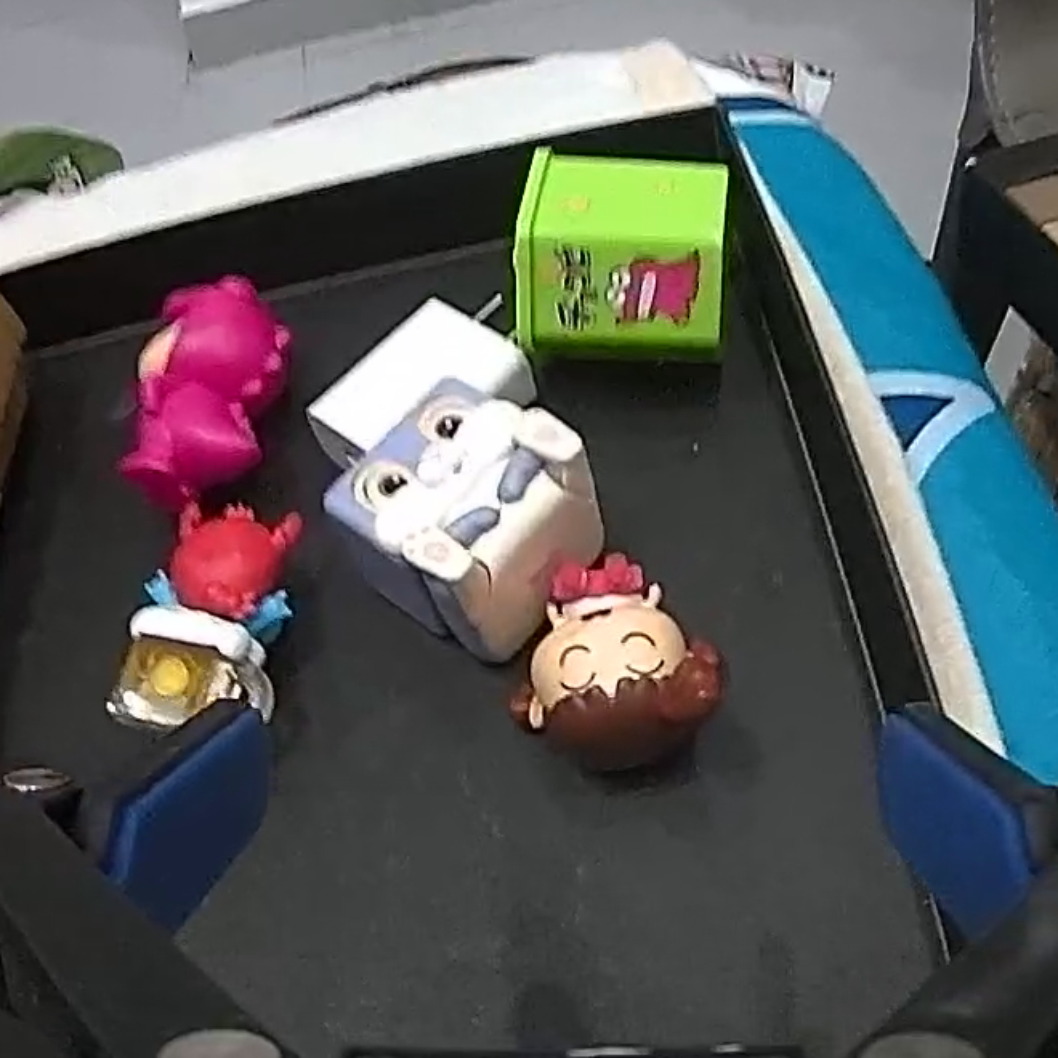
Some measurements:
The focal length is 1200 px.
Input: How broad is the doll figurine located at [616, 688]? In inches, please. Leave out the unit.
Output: 1.5
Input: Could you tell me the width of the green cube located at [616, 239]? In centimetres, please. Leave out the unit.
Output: 5.2
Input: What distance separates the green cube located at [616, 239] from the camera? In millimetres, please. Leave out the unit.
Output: 289
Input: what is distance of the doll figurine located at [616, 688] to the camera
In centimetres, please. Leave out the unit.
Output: 23.8
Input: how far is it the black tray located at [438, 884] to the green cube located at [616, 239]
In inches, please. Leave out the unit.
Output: 6.2
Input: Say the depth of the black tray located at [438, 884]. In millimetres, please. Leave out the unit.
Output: 248
